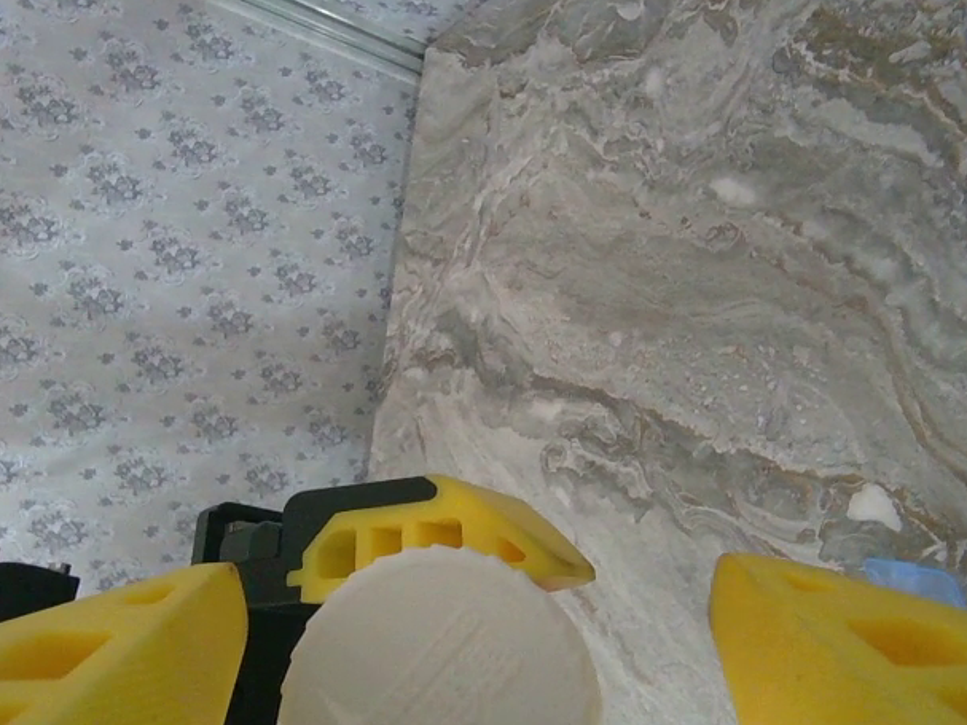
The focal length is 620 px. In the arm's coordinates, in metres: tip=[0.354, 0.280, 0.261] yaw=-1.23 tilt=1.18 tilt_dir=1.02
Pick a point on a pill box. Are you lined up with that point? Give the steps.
Pill box: at (915, 580)
Going straight down, the gripper lands at: (477, 588)
Offset right in the image: about -0.042 m (measured parallel to the ground, though from here the point appears right of the landing spot)
Offset up in the image: about -0.001 m
Image right, in the arm's axes = (cos(yaw), sin(yaw)) = (cos(-1.23), sin(-1.23)) = (0.334, -0.942)
Image up, in the arm's axes = (-sin(yaw), cos(yaw)) = (0.942, 0.334)
Move = offset right * image right + offset up * image up = -0.042 * (0.334, -0.942) + (-0.001) * (0.942, 0.334) = (-0.015, 0.039) m
Goal = tip + move = (0.354, 0.280) + (-0.015, 0.039) = (0.339, 0.319) m
Length of the move = sqrt((-0.015)^2 + 0.039^2) = 0.042 m
Lined up (within 0.02 m)? 0.042 >= 0.02, so no
